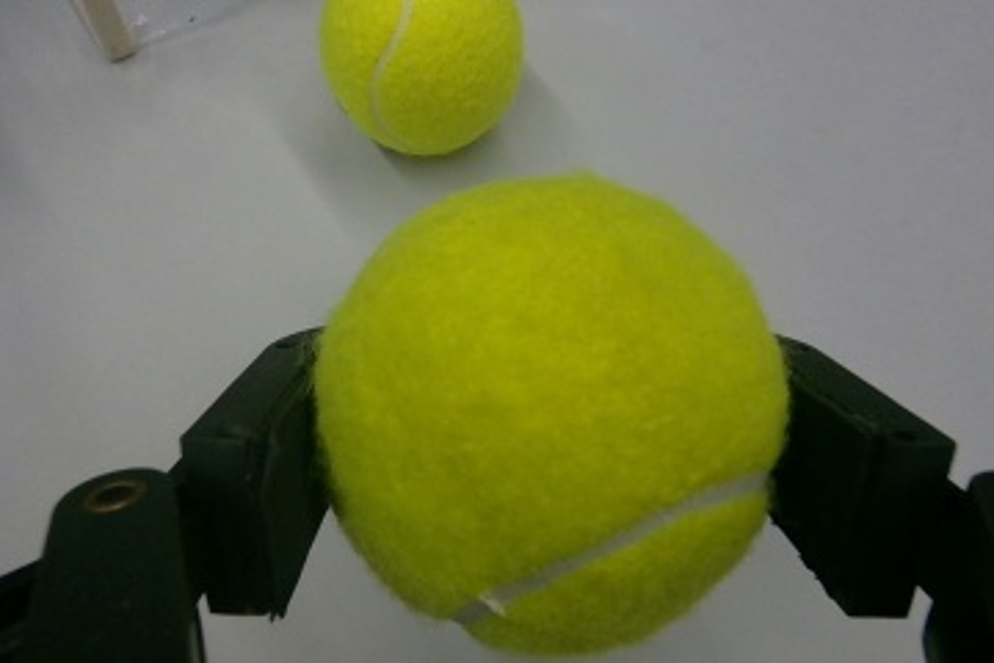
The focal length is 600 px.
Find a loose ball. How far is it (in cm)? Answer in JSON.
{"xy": [421, 70], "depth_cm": 17.0}
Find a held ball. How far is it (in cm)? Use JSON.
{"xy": [550, 401], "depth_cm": 6.8}
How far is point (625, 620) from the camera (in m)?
0.071
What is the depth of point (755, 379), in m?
0.075
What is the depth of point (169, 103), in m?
0.224
